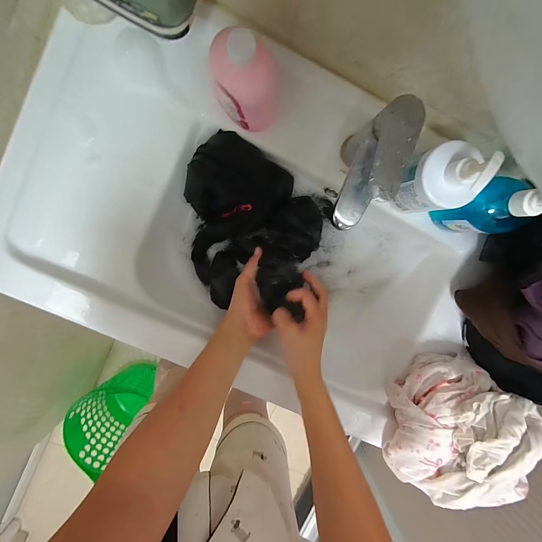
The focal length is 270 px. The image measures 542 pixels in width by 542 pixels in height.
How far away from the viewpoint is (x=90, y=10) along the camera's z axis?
0.36 m

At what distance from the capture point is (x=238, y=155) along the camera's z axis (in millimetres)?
426

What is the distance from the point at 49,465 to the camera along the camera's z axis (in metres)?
1.16

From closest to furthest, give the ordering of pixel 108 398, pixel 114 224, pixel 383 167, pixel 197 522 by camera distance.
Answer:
pixel 383 167
pixel 197 522
pixel 114 224
pixel 108 398

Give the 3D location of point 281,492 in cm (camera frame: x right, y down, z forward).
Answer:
(1.8, 38.7, 48.2)

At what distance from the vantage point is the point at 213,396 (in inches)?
13.42

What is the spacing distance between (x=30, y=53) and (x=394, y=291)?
0.65 metres

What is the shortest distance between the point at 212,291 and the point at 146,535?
305 millimetres

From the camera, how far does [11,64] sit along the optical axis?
342 mm

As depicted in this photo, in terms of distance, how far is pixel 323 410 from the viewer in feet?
1.12

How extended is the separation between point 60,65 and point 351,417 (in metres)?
0.69

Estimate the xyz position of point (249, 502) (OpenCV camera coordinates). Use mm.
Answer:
(-31, 333, 395)

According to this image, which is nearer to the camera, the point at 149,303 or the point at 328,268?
the point at 149,303

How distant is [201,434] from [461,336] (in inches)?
17.28

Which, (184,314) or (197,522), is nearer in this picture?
(197,522)

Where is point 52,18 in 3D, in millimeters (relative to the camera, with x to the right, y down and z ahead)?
(-284, -329, 358)

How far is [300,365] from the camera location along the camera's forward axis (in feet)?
1.19

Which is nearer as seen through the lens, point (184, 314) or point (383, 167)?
point (383, 167)

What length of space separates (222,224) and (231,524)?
0.42 m

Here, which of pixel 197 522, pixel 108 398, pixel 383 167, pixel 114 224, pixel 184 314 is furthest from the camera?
pixel 108 398

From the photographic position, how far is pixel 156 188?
0.42 m

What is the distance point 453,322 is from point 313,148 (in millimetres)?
376

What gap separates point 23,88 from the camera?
36.4 centimetres
